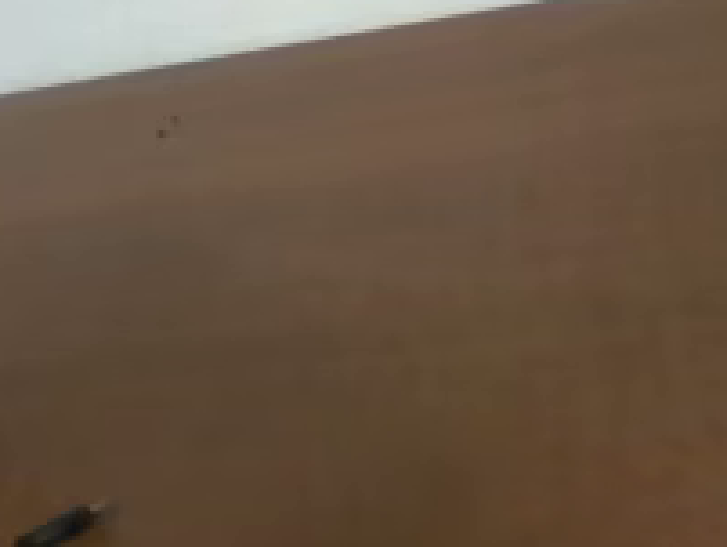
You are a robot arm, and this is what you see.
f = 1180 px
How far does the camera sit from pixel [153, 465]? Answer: 15.4 in
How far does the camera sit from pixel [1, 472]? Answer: 16.1 in
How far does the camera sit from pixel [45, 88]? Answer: 26.8 in
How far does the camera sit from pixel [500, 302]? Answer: 16.1 in
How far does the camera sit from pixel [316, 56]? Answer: 24.4 in
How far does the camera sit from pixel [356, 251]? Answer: 18.1 in
